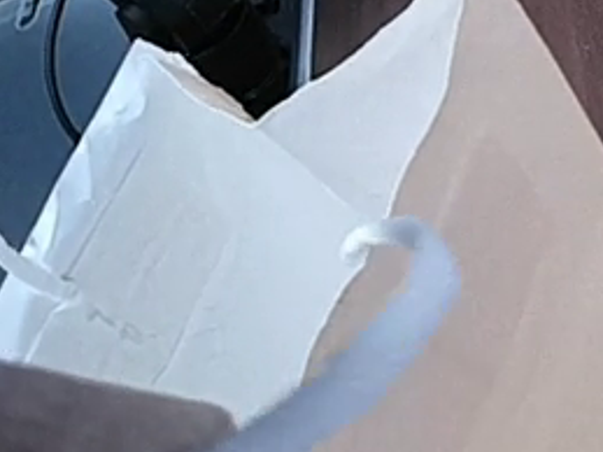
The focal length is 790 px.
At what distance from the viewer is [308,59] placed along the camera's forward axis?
52.8cm

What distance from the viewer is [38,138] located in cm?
61.4

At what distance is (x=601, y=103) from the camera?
0.43 meters

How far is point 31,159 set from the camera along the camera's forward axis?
0.60m

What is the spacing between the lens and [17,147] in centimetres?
61.9

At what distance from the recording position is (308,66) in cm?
52.5
